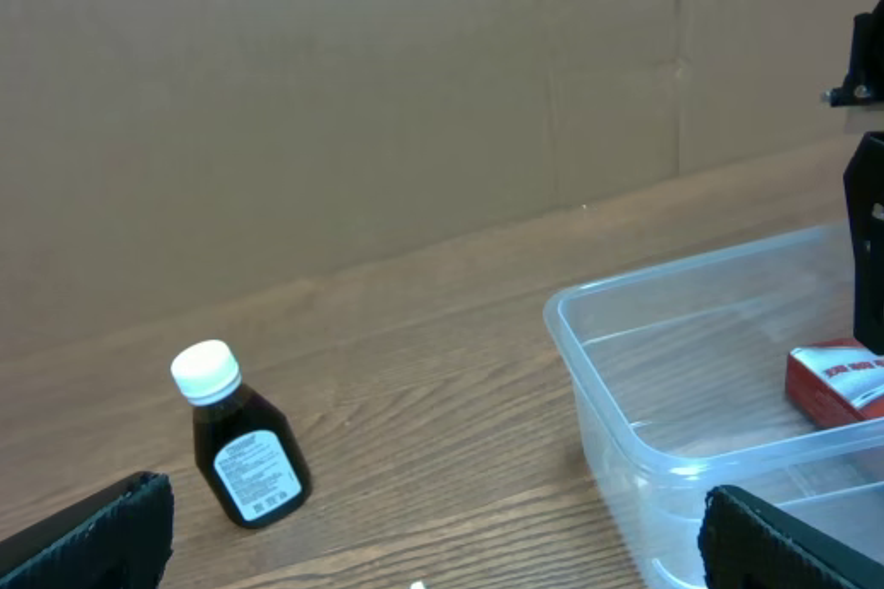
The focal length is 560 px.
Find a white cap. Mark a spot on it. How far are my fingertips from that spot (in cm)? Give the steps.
Where the fingertips would meet: at (430, 505), depth ~ 9.5 cm
White cap: at (203, 366), depth ~ 27.6 cm
Ahead = object depth - fingertip depth = 27.6 - 9.5 = 18.1 cm
Right of the fingertips ~ -11.5 cm
Down from the fingertips ~ -0.5 cm
Straight-line distance = sqrt(ahead**2 + right**2 + down**2) = sqrt(18.1**2 + (-11.5)**2 + (-0.5)**2) = 21.5 cm
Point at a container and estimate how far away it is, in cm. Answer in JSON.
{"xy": [678, 333], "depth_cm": 30.9}
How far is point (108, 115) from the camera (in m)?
0.50
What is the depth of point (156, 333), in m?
0.57
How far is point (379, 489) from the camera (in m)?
0.33
